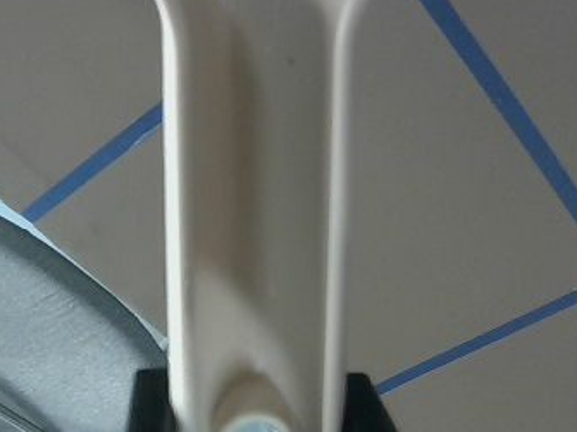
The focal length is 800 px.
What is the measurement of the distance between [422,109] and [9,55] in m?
0.194

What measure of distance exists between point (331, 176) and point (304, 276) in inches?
0.74

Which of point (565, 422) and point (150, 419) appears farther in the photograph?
point (565, 422)

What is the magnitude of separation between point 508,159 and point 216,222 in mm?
282

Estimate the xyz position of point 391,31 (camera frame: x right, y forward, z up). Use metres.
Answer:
(0.045, 0.363, 0.081)

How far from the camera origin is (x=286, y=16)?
5.61 inches

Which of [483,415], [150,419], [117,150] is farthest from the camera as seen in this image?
[483,415]

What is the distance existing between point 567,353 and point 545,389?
0.093 feet

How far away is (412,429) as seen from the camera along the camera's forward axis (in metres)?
0.493

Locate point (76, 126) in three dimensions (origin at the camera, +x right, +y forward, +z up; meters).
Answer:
(-0.103, 0.381, 0.044)

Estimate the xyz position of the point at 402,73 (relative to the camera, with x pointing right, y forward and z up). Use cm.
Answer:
(5.1, 37.3, 6.5)

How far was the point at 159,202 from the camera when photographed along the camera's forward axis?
403 mm

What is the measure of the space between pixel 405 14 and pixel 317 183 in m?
0.233

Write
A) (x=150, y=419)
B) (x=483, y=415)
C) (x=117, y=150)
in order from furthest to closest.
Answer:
(x=483, y=415) > (x=117, y=150) > (x=150, y=419)

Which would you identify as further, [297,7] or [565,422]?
[565,422]

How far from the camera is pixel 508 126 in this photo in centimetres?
39.0

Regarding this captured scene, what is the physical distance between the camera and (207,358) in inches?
5.74

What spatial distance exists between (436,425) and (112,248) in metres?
0.225

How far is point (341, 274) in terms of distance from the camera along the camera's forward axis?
0.148m

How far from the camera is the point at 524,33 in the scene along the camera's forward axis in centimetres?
36.8

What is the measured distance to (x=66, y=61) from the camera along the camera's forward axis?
0.364 metres

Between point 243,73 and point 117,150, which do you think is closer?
point 243,73

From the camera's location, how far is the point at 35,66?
0.364 m
